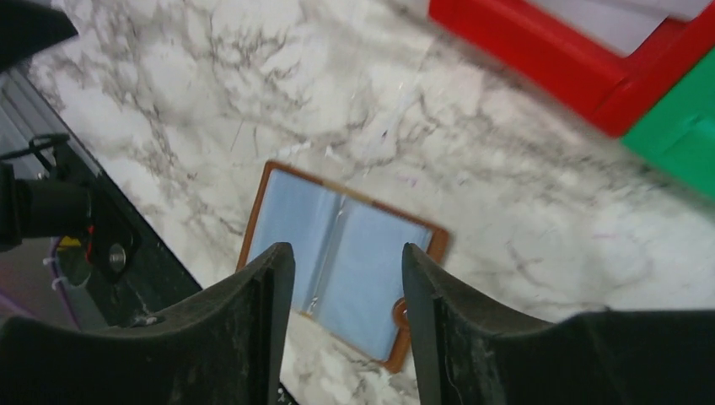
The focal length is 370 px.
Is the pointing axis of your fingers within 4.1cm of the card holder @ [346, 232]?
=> Nope.
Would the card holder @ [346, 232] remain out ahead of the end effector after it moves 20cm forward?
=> Nope.
